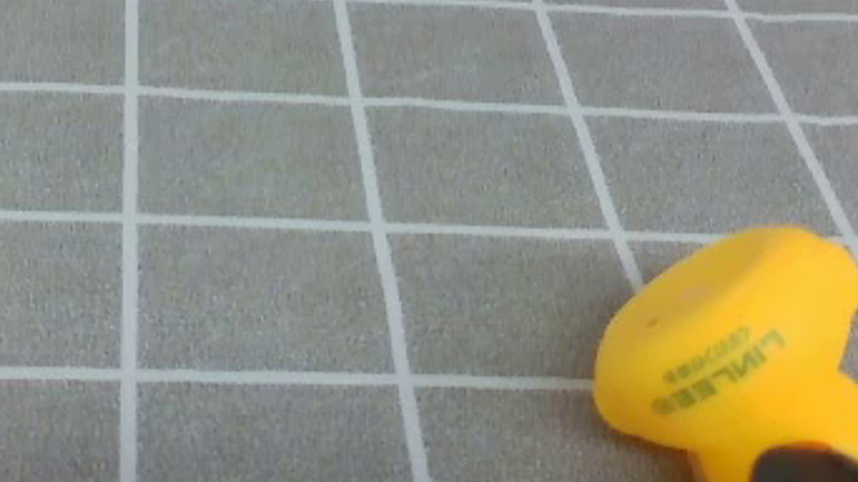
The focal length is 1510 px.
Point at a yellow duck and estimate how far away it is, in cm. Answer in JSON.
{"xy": [733, 360], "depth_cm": 23.8}
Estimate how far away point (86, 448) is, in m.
0.255
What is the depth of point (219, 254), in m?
0.293
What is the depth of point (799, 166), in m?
0.332
